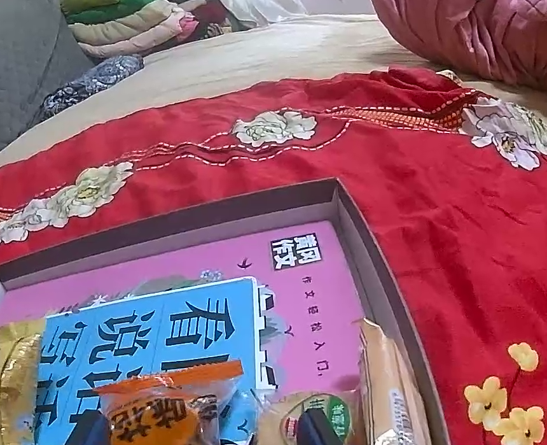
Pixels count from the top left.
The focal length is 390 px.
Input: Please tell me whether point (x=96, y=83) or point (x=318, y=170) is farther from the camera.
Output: It would be point (x=96, y=83).
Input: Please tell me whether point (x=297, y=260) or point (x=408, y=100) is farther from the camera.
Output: It would be point (x=408, y=100).
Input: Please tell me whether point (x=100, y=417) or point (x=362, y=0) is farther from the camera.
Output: It would be point (x=362, y=0).
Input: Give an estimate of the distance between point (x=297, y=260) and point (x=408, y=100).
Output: I'd say 28.2 cm.
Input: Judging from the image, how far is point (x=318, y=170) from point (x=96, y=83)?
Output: 110.8 cm
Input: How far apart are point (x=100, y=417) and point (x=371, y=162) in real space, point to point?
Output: They're about 30.1 cm apart.
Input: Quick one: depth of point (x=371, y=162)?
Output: Its depth is about 33.9 cm.
